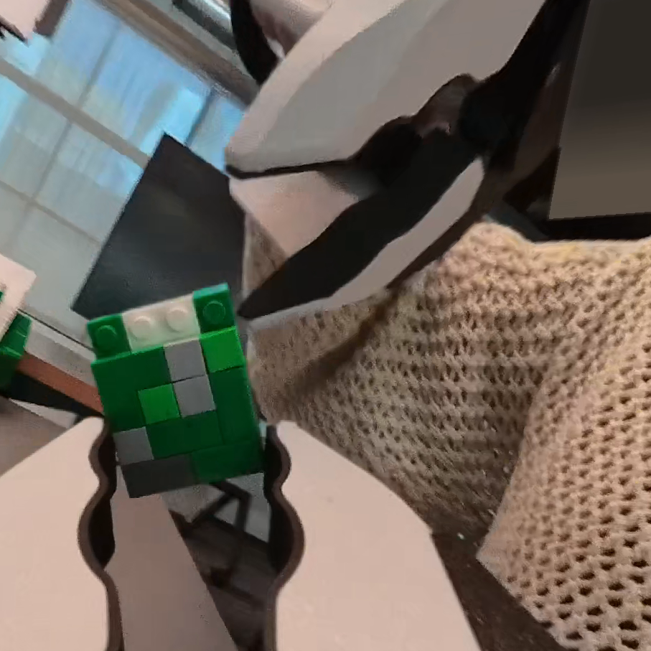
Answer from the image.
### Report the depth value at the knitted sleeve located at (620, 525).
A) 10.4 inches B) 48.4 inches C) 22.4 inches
A

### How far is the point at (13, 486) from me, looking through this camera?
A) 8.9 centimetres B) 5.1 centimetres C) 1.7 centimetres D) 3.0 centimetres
A

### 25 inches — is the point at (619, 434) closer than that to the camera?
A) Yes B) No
A

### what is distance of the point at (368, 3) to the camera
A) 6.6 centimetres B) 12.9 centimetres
B

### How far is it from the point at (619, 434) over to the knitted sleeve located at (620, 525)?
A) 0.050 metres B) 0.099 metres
A

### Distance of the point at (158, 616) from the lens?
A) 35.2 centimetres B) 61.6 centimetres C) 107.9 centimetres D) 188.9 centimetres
A

